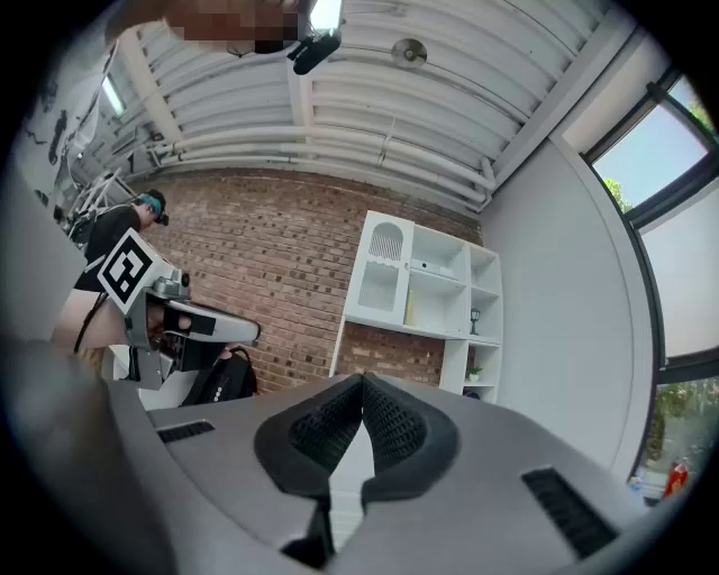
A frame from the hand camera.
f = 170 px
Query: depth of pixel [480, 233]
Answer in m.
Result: It's roughly 1.591 m from the lens.
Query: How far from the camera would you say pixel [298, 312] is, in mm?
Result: About 1146 mm from the camera.
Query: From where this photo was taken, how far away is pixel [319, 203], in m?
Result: I'd estimate 1.442 m.
